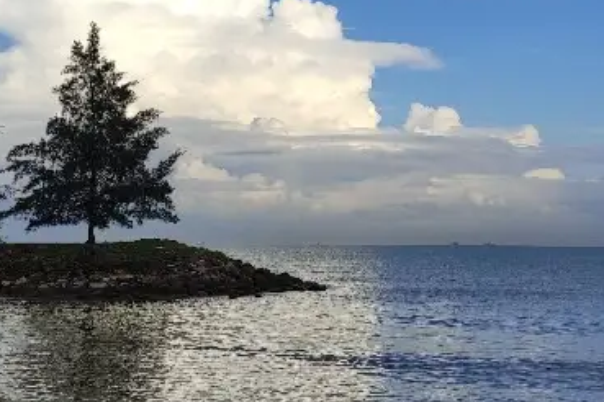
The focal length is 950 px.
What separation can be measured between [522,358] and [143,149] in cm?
4737

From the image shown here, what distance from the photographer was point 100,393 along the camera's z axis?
23.6m

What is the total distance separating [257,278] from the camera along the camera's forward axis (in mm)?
76029

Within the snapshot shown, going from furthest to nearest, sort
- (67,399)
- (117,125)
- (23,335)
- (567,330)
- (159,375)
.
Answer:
(117,125) → (567,330) → (23,335) → (159,375) → (67,399)

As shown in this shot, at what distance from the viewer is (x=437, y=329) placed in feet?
149

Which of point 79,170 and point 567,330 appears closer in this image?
point 567,330

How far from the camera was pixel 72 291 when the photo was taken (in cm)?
6433

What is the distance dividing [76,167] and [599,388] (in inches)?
2145

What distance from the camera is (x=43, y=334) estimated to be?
37653mm

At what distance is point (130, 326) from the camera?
4250 cm

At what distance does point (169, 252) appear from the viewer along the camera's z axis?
242 ft

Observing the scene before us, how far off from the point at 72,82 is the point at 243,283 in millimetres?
21199

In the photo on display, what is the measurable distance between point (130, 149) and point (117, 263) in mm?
9891

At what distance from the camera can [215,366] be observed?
29.2 meters

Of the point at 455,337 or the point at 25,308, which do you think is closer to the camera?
the point at 455,337

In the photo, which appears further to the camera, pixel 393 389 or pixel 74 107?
pixel 74 107

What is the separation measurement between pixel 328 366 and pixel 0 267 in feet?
146

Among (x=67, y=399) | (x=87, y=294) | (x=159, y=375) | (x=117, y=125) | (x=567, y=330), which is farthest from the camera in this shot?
(x=117, y=125)

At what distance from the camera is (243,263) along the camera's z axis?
3122 inches

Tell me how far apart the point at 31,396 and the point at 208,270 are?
49764 millimetres

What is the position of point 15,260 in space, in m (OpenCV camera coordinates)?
(-20.82, 4.30, 69.27)

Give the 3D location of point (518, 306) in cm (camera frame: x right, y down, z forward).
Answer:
(1440, 698, 6464)

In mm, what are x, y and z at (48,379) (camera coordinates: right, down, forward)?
(-6695, 4690, 25470)
